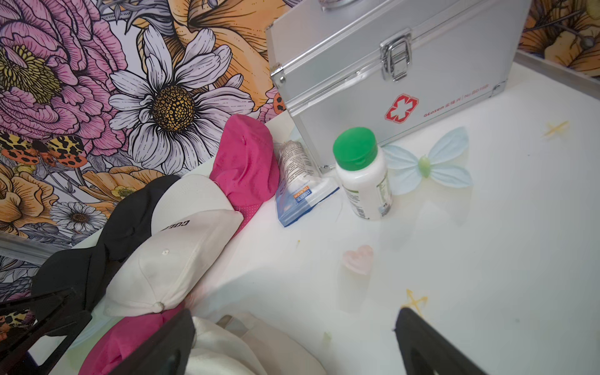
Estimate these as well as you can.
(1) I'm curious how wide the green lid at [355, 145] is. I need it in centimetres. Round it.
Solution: 4 centimetres.
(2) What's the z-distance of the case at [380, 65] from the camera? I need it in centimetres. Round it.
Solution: 23 centimetres.
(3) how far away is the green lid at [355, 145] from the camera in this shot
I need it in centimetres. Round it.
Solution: 19 centimetres.
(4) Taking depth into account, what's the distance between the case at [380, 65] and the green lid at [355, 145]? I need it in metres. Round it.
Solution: 0.10 metres.
